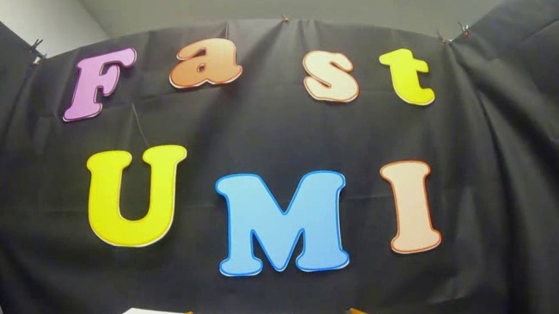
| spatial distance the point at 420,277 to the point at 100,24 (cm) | 274 |
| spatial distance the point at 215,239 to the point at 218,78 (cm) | 53 |
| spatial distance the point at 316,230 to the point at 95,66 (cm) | 97 |
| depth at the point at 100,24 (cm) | 168 |
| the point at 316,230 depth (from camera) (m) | 0.69 |
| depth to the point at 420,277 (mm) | 653 |
